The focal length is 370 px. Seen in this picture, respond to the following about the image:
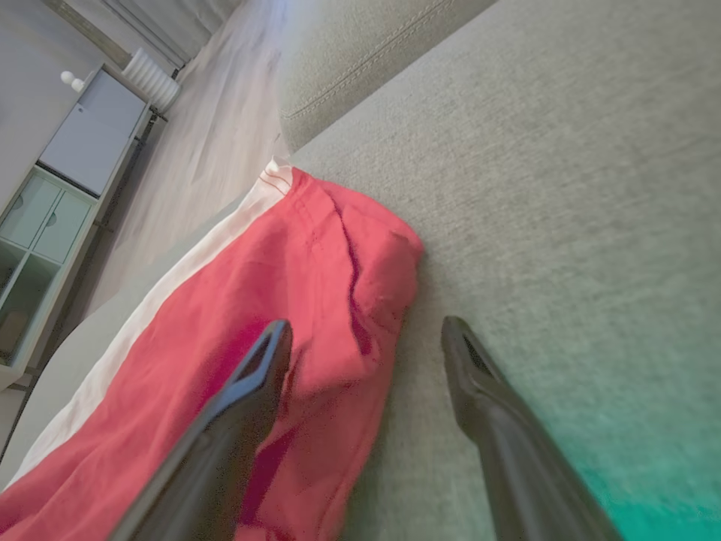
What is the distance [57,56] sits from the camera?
2.497 metres

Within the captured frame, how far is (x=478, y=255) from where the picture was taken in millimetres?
111

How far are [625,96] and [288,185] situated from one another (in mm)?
139

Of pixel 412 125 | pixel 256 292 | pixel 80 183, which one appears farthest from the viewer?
pixel 80 183

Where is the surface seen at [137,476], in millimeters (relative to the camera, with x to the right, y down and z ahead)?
(-87, 80, 136)

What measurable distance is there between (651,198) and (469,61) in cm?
11.9

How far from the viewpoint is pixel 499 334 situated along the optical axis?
3.75 inches

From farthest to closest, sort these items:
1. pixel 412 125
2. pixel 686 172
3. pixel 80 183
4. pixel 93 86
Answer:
pixel 93 86, pixel 80 183, pixel 412 125, pixel 686 172

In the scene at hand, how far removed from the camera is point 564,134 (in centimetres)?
11.6

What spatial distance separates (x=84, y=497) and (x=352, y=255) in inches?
6.05

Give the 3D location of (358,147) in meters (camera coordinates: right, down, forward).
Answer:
(-0.001, -0.064, 0.198)

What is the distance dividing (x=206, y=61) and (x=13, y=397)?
2505mm

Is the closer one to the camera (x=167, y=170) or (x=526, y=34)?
(x=526, y=34)

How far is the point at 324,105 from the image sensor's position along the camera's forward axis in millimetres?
387

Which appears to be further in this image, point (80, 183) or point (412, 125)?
point (80, 183)

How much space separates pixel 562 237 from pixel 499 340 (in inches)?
1.26

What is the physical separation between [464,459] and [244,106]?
188.7 cm

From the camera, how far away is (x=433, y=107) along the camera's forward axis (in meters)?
0.172

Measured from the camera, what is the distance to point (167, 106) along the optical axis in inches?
114.87

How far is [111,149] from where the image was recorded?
2.248 m

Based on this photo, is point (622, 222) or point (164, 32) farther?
point (164, 32)

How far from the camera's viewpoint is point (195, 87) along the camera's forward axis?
8.698ft

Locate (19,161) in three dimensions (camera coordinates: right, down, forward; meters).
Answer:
(-1.895, -0.607, 2.040)
